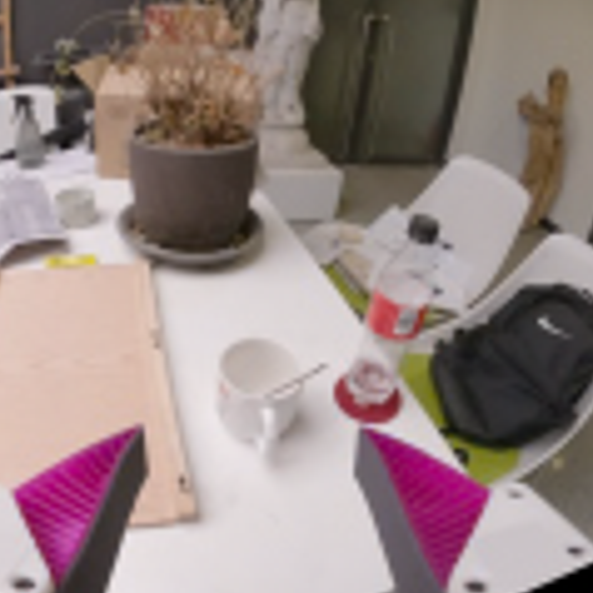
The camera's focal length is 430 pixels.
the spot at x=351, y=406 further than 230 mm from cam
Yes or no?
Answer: Yes
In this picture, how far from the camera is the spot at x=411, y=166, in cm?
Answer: It's roughly 392.5 cm from the lens.
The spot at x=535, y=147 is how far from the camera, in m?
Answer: Close to 2.833 m.
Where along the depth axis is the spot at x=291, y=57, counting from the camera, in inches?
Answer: Depth: 85.2 in.
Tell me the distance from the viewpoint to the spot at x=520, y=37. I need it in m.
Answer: 2.895 m.
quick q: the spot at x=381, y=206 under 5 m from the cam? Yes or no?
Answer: Yes
